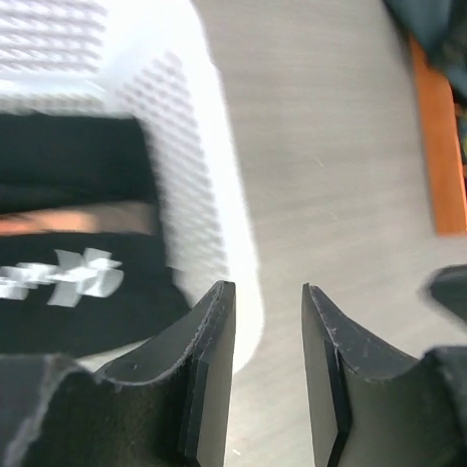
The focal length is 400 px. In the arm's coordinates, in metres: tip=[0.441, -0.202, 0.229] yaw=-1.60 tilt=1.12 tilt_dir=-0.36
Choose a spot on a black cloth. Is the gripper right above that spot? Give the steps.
Black cloth: pixel (143, 301)
Spot straight below the gripper: (164, 293)
Offset right in the image ≈ -0.014 m
Offset up in the image ≈ -0.005 m
Image right, in the arm's axes = (cos(yaw), sin(yaw)) = (cos(-1.60), sin(-1.60)) = (-0.029, -1.000)
Image up, in the arm's axes = (-sin(yaw), cos(yaw)) = (1.000, -0.029)
Move = offset right × image right + offset up × image up = -0.014 × (-0.029, -1.000) + (-0.005) × (1.000, -0.029) = (-0.005, 0.014) m
Goal = tip + move = (0.441, -0.202) + (-0.005, 0.014) = (0.436, -0.188) m
Length of the move = √((-0.005)² + 0.014²) = 0.015 m
Lined up (within 0.02 m)? 0.015 < 0.02, so yes
